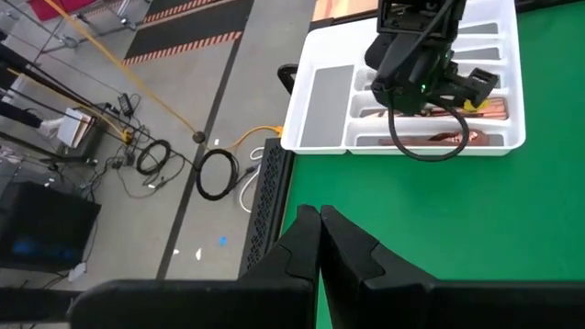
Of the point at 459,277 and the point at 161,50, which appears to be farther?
the point at 161,50

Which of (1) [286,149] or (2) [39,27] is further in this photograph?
(2) [39,27]

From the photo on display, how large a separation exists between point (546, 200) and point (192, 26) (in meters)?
2.991

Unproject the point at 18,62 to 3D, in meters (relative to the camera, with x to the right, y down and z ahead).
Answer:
(-2.105, -0.788, 2.299)

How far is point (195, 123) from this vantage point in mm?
2147

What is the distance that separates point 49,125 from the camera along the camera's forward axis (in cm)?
253.1

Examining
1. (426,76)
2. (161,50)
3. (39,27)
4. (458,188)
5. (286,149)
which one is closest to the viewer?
(426,76)

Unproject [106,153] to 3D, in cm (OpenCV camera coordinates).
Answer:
(-153.5, -9.5, 244.8)

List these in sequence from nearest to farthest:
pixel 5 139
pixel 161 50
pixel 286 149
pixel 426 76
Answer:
pixel 426 76 → pixel 286 149 → pixel 5 139 → pixel 161 50

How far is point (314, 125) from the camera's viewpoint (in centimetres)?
61.8

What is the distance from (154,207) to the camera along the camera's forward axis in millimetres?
1953

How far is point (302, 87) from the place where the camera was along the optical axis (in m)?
0.637

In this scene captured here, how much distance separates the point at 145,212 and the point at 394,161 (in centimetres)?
188.1

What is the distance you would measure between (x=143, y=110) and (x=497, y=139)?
2.597 metres

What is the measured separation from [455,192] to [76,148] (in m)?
2.814

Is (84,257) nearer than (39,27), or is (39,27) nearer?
(84,257)

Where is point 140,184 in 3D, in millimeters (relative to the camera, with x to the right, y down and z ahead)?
(-1083, 140, 2115)

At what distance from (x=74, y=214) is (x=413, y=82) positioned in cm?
240.8

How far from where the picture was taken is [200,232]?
5.600 ft

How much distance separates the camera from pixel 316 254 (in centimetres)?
6.8

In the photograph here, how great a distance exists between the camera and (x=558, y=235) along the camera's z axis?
1.257 ft

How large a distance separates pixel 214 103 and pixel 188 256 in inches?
42.29

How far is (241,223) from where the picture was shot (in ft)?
5.313
